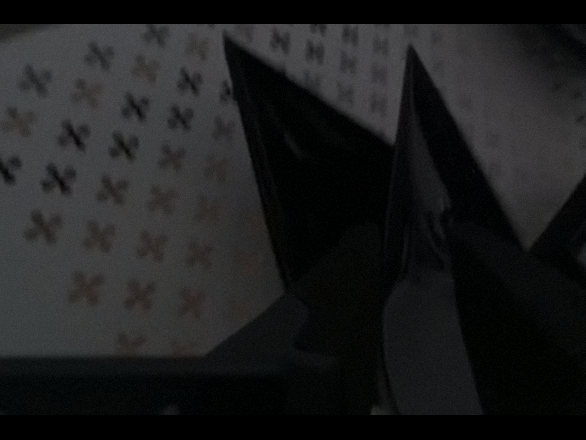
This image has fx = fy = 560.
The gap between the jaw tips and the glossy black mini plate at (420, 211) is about 0.8 cm.
